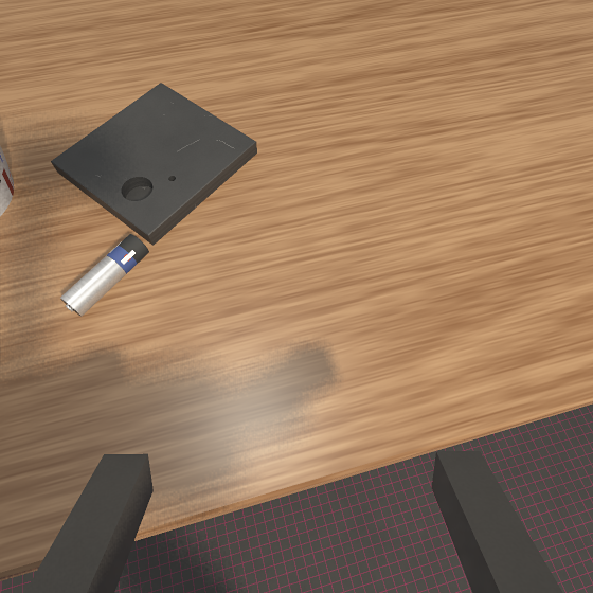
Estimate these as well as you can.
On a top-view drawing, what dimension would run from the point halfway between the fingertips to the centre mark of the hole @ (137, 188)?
18.6cm
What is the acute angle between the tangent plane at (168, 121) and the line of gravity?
90 deg
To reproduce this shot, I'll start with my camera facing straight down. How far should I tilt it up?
27 deg
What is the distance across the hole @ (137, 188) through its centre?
1.8cm
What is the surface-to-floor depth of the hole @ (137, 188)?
0.8cm
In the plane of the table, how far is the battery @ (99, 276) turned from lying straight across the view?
53 deg
